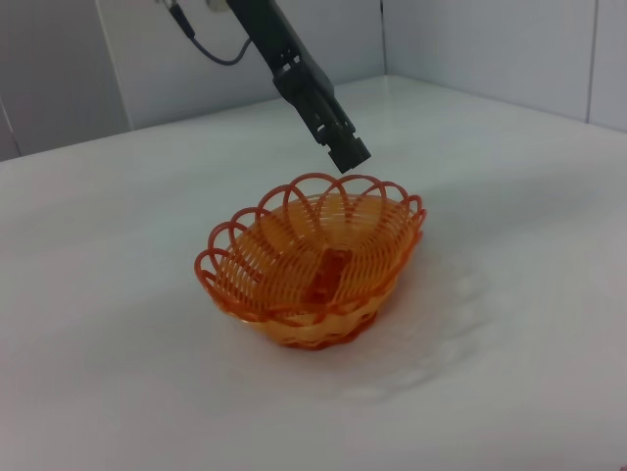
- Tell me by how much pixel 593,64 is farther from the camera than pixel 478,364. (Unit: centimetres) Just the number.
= 29.1
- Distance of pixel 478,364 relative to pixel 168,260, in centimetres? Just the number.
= 24.8
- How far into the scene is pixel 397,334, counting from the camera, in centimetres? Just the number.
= 33.0
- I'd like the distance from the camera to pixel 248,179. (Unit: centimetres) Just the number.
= 59.0
